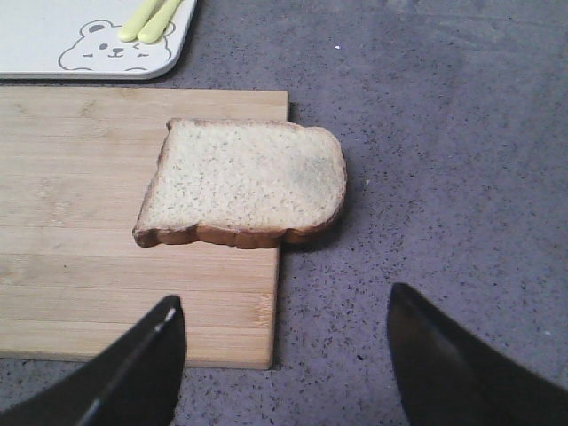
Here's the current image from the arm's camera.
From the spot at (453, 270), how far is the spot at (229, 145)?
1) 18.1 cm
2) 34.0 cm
1

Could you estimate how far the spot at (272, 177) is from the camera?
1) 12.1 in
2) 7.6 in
1

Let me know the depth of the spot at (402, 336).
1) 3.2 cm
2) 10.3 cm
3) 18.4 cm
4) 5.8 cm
2

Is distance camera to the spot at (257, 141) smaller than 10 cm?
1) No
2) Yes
1

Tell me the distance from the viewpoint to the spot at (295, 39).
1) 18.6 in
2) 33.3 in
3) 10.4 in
1

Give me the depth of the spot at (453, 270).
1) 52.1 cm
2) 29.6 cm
2

